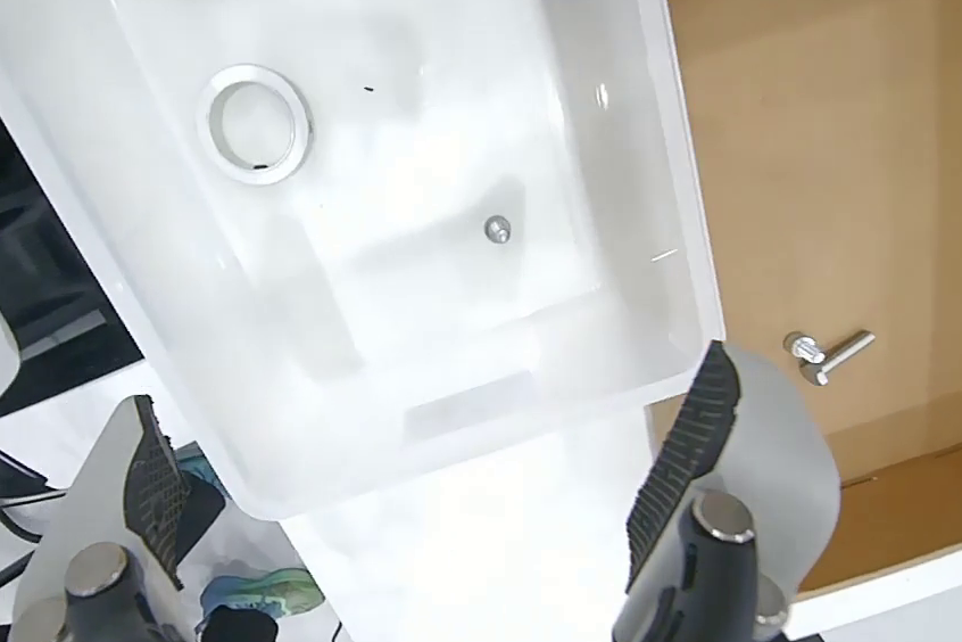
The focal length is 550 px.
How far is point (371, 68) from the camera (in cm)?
24.0
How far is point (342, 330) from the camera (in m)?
0.29
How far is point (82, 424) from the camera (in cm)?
69.7
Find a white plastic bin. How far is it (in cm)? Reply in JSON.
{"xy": [339, 329], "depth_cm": 29.4}
